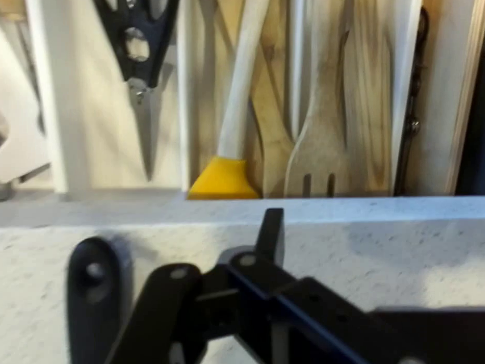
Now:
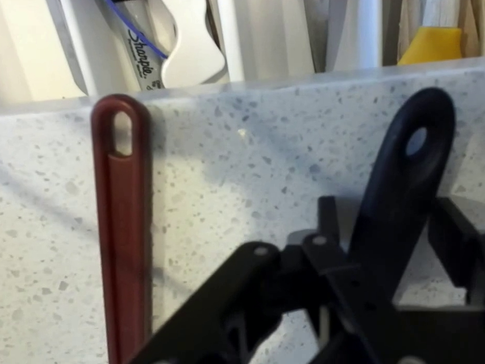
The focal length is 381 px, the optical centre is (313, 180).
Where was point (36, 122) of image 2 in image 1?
out of view
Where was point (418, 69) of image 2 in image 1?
[150, 220]
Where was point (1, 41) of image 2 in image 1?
out of view
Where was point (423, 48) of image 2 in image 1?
[216, 171]
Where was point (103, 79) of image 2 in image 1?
out of view
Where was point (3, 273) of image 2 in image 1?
out of view
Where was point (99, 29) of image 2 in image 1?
out of view
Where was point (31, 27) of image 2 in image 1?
out of view
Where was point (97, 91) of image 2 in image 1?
out of view
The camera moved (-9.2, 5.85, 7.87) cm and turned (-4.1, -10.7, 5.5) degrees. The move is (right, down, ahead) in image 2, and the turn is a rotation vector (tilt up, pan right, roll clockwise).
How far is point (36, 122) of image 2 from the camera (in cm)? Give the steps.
In image 1: out of view, so can't triangulate
Depth ≈ 14.5 cm
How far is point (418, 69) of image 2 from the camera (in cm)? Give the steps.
In image 1: (150, 220)
Lens distortion: small
Without the rotation = (150, 220) rotated by (4.1, 10.7, -5.5) degrees = (232, 202)
Parallax in x = 232 - 418 = -186 px
Pixels from centre = 232 - 313 = -81 px
Depth = (focal length · move right - pixels from centre · move ahead) / parallax = (381 · (-9.2) - (-81) · 7.87) / (-186) = (-3505.2 - (-637.47)) / (-186) = -2867.73 / (-186) = 15.4 cm
